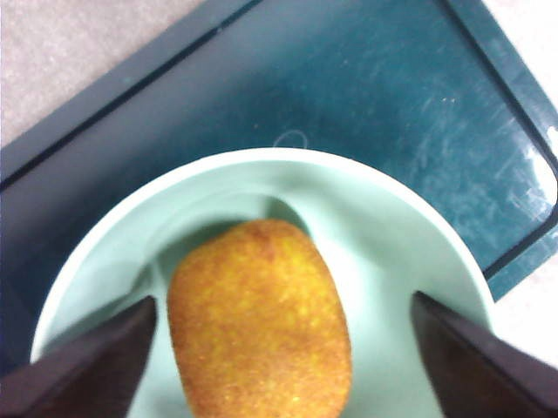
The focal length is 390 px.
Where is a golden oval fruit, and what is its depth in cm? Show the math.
Position in the image: (260, 320)
Opposite edges: (170, 325), (344, 316)
Size in the image = sqrt((344 - 170)^2 + (325 - 316)^2) = 174 px
Physical size ≈ 5.3 cm
Depth = focal length * physical size / size in the image = 390 * 5.3 / 174 = 11.9 cm
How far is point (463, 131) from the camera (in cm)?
16.4
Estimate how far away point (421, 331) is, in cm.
11.4
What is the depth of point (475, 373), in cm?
8.7
